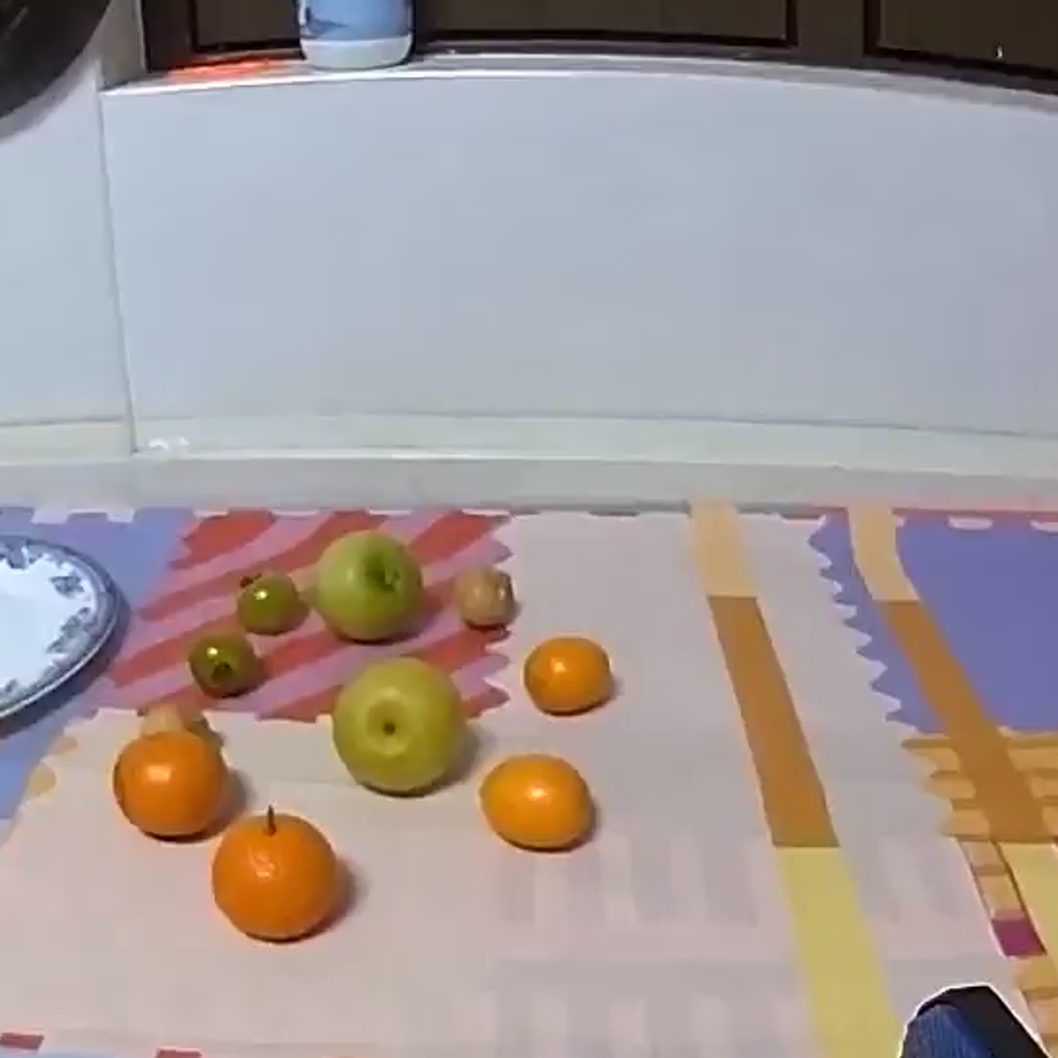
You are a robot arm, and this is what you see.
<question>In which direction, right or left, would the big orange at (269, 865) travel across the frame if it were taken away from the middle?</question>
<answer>Left.</answer>
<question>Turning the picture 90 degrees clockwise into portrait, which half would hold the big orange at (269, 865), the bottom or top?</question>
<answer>Top.</answer>
